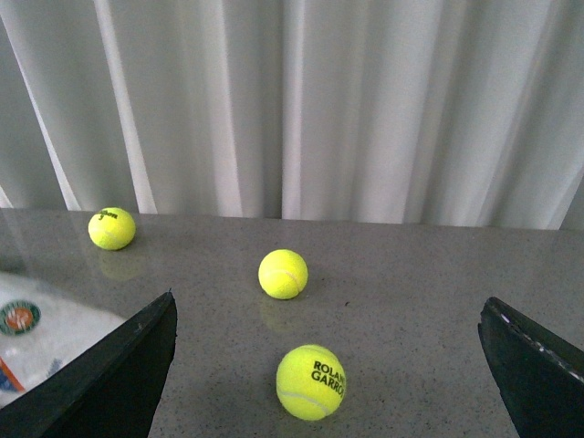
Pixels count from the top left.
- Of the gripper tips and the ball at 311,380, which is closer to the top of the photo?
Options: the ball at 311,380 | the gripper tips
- the gripper tips
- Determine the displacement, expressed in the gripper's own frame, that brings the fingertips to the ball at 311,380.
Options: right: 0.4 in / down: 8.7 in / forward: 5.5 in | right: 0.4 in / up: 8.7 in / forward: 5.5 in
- right: 0.4 in / down: 8.7 in / forward: 5.5 in
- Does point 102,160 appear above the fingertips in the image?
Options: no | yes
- yes
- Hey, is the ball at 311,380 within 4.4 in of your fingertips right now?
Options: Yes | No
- No
